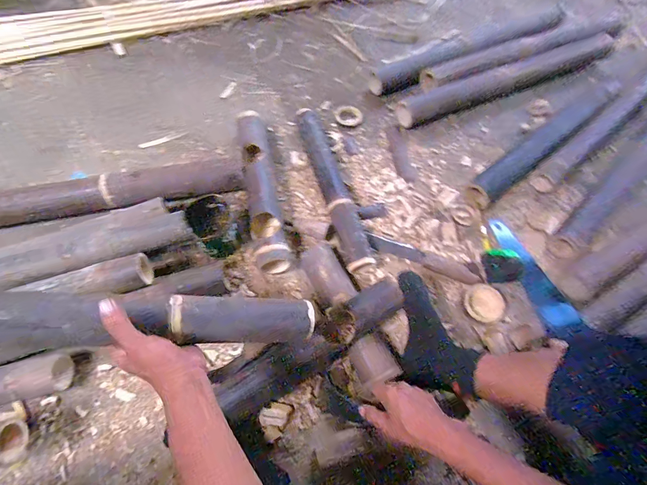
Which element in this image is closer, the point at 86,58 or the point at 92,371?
the point at 92,371

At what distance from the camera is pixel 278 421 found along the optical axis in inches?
24.25

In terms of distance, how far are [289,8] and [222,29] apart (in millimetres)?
264

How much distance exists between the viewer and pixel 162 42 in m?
1.029

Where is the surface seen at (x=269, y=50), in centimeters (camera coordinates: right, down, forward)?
(-17.7, -62.8, 107.4)

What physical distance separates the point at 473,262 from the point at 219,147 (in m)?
0.699

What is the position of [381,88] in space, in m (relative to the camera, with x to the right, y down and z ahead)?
(0.177, -0.474, 1.012)

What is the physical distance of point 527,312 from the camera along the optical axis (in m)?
0.694

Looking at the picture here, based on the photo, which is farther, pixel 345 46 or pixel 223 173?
pixel 345 46

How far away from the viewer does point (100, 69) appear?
0.989 m

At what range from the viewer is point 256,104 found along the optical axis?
973mm

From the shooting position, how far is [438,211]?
0.839 meters

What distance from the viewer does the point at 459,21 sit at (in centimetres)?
107.7

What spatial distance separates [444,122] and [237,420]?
89.8cm

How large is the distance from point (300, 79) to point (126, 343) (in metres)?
0.927

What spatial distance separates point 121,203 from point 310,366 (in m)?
0.563

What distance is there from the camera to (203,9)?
115.7 centimetres

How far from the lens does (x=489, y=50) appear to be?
3.322 ft

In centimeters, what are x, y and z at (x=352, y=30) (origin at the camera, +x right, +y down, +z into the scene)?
(9.9, -71.9, 111.7)

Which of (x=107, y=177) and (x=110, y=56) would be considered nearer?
(x=107, y=177)

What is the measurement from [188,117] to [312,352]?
28.97 inches

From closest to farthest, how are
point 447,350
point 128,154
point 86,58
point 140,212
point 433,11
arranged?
1. point 447,350
2. point 140,212
3. point 128,154
4. point 86,58
5. point 433,11

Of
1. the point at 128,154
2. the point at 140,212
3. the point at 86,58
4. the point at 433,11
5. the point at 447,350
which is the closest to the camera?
the point at 447,350
